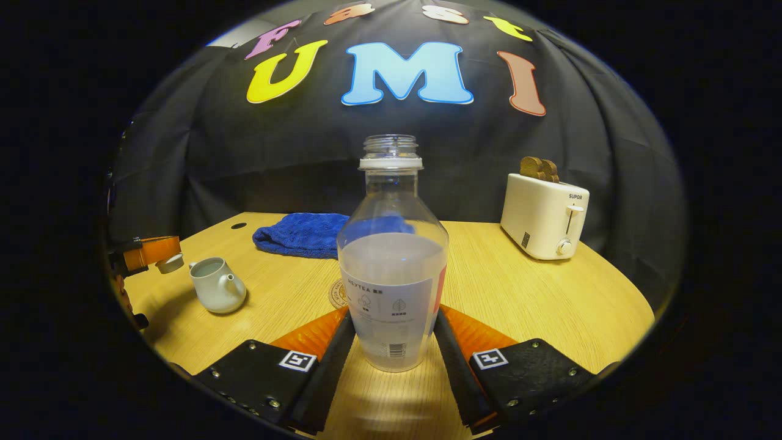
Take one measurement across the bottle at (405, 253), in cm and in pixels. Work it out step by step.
Real size ≈ 5.4 cm
Endpoints: (337, 248), (446, 257)
Size in the image = √((446 - 337)² + (257 - 248)²) = 109 px
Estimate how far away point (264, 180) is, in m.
0.59
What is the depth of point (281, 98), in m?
0.44
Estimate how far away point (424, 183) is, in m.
0.52
